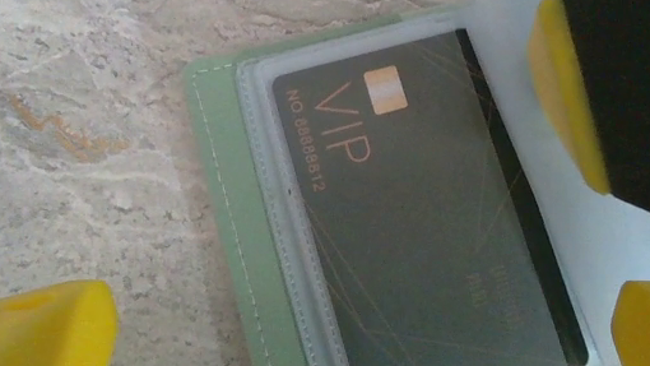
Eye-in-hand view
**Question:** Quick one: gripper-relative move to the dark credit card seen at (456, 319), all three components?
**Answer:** 21 mm right, 18 mm down, 15 mm forward

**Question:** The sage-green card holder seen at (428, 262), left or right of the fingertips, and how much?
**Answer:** 15 mm right

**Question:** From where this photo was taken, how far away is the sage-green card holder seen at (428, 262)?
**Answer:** about 116 mm

